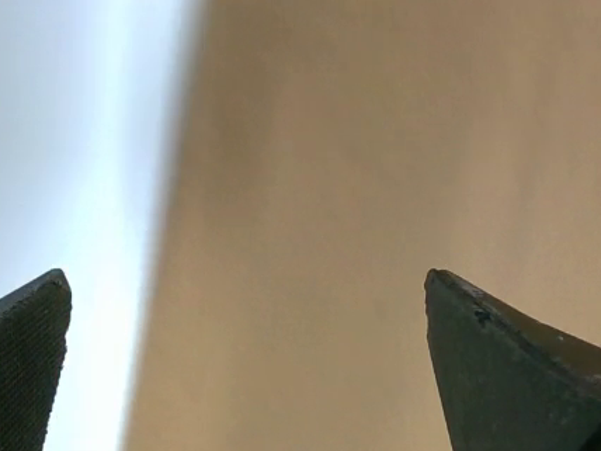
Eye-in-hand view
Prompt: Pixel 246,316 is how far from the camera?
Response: about 30.1 centimeters

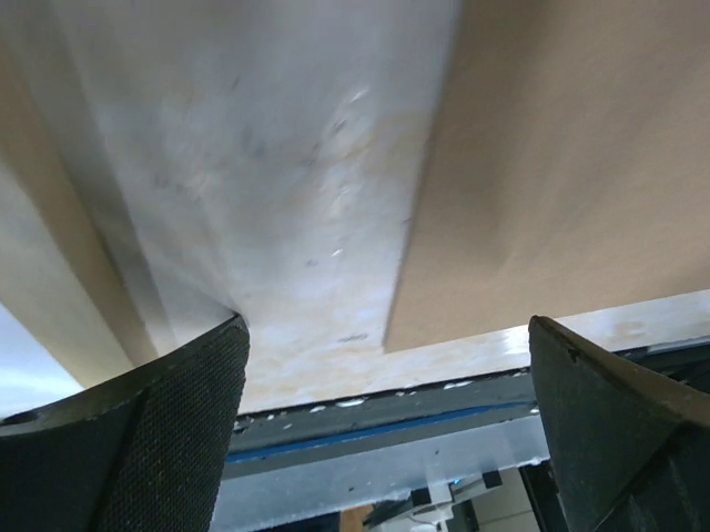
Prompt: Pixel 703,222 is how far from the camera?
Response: about 15.4 centimeters

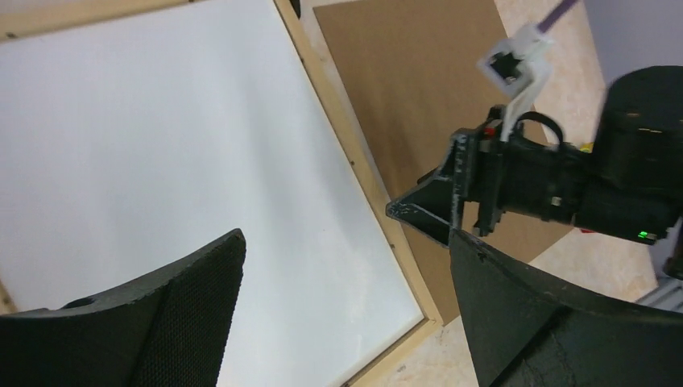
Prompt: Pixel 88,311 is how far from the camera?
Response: about 6.3 centimeters

